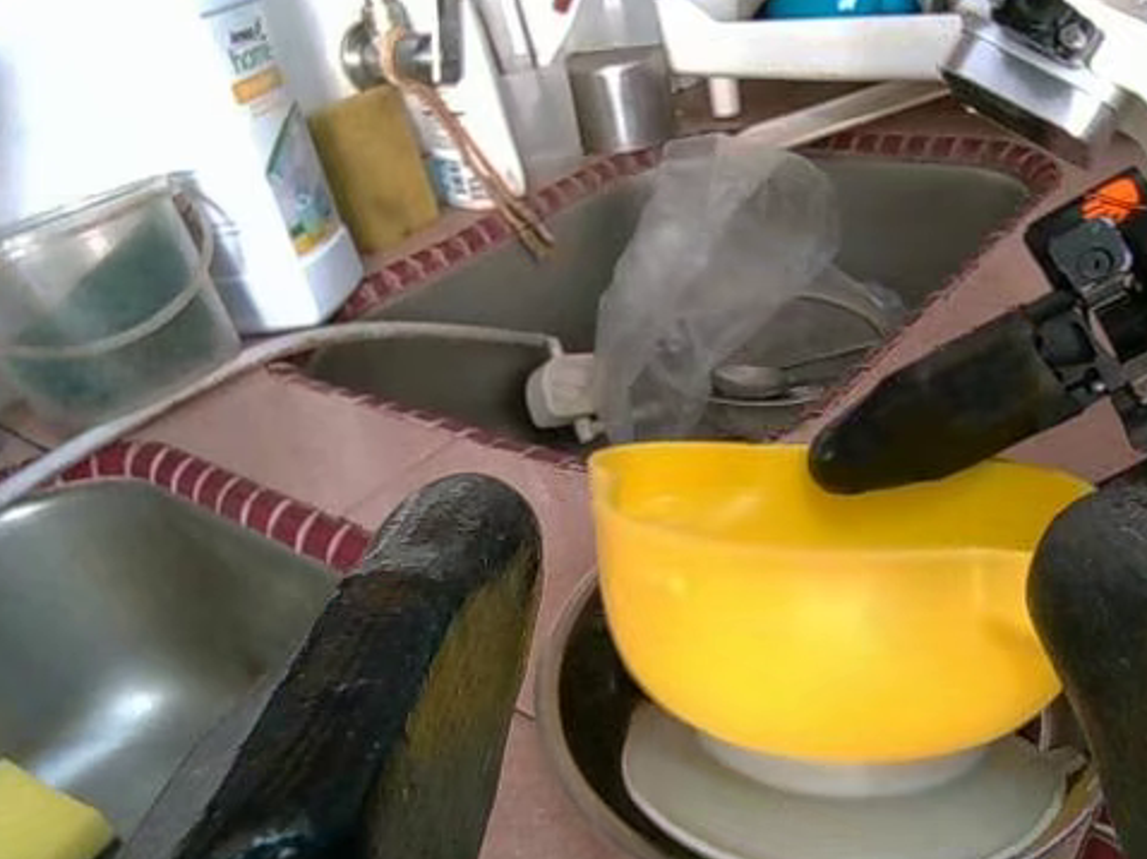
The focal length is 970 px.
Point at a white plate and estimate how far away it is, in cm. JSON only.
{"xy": [961, 829], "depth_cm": 21.1}
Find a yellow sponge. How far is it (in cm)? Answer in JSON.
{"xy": [17, 836], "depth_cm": 43.2}
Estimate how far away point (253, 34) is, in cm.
49.7
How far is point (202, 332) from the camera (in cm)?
47.8
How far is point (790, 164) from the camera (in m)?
0.662
